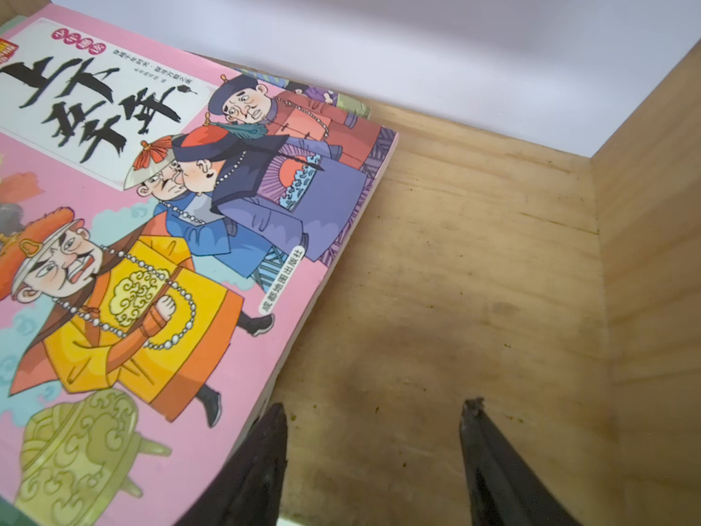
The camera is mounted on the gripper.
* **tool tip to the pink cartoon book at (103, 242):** 0.13 meters
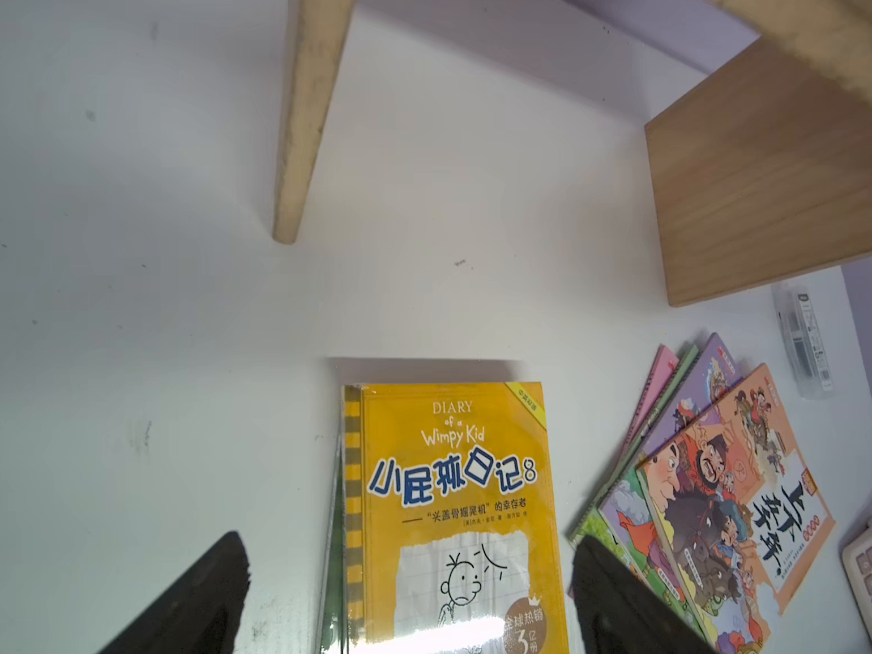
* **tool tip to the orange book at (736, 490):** 0.42 meters
